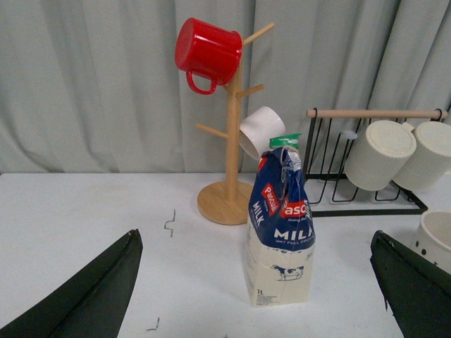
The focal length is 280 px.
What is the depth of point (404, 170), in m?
0.468
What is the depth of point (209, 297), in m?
0.370
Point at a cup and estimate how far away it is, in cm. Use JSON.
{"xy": [208, 51], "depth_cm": 35.4}
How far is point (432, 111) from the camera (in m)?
0.490
